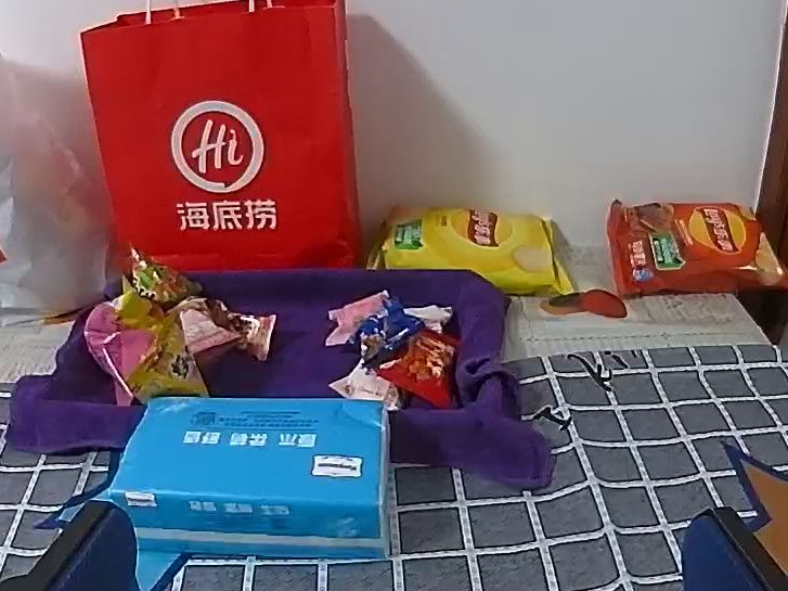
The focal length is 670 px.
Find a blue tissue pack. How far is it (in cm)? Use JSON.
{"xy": [212, 475], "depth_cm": 34.8}
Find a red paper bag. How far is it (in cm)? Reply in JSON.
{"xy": [219, 108], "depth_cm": 52.4}
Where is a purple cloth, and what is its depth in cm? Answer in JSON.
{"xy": [62, 412], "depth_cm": 42.1}
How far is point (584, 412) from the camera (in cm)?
46.6
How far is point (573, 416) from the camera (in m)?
0.461
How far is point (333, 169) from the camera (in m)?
0.550
